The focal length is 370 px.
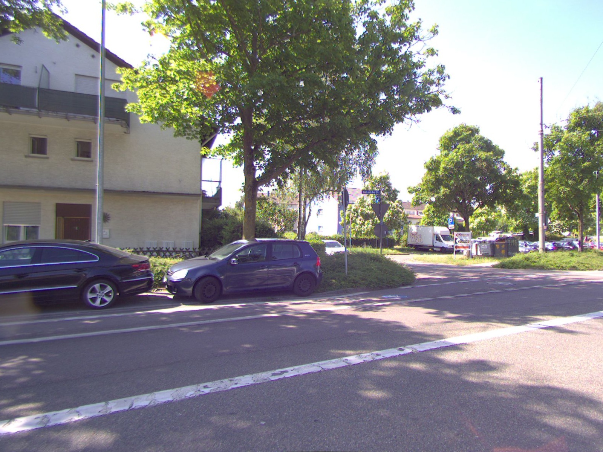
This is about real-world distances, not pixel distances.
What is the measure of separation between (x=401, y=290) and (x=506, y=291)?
2726 mm

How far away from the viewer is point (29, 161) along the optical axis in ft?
53.1

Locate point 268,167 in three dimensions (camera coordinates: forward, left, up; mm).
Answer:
(13191, 1126, 1967)

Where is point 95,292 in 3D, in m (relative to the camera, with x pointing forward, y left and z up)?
(8.12, 4.34, -1.35)

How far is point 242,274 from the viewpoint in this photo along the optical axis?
931 cm

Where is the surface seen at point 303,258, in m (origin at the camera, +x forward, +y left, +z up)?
(10.15, -0.08, -0.86)

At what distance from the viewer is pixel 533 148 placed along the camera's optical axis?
24.1 m

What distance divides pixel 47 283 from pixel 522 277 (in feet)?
45.7

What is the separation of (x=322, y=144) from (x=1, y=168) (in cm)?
1361

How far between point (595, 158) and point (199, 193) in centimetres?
2223

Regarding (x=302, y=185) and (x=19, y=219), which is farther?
(x=302, y=185)

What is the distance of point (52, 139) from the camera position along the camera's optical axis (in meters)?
16.4

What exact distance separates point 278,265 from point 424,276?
7144mm

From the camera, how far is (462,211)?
28.0 meters

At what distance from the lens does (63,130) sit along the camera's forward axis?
16.6 metres

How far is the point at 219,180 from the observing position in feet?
65.3

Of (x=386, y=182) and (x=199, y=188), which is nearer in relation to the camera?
(x=199, y=188)

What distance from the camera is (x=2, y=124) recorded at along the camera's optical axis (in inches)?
626

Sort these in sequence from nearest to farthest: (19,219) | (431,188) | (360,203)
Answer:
(19,219) < (431,188) < (360,203)

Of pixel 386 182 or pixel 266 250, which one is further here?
pixel 386 182

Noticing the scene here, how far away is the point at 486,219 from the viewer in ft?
177

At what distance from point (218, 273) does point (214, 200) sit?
11164 mm

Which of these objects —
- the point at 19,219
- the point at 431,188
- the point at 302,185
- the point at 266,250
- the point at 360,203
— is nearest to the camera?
the point at 266,250
